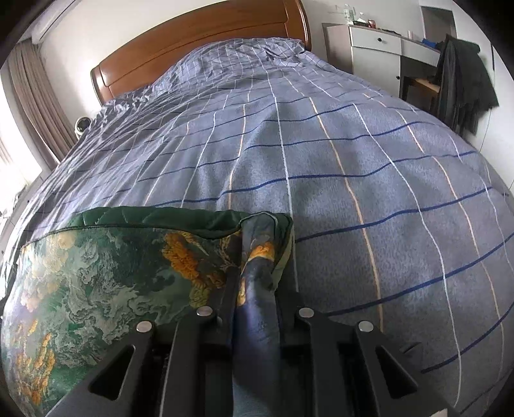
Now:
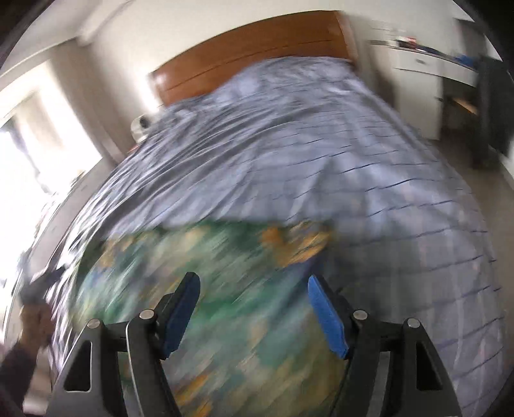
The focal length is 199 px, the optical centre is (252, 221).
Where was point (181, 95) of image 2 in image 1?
[123, 89]
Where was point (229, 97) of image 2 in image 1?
[169, 83]
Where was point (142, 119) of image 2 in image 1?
[84, 120]
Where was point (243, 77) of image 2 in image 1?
[186, 61]
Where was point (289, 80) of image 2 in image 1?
[234, 59]
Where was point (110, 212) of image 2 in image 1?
[29, 221]
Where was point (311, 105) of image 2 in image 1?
[256, 75]
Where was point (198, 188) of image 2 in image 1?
[107, 175]
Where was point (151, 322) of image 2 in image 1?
on the gripper
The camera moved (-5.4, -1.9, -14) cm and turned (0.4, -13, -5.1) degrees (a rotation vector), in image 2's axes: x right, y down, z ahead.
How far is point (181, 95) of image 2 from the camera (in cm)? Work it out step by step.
In image 1: (123, 89)
Lens distortion: too large to triangulate
Depth by eye ≈ 144.5 cm
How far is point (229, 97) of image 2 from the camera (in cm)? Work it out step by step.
In image 1: (169, 83)
Lens distortion: too large to triangulate
Depth by eye ≈ 109.2 cm
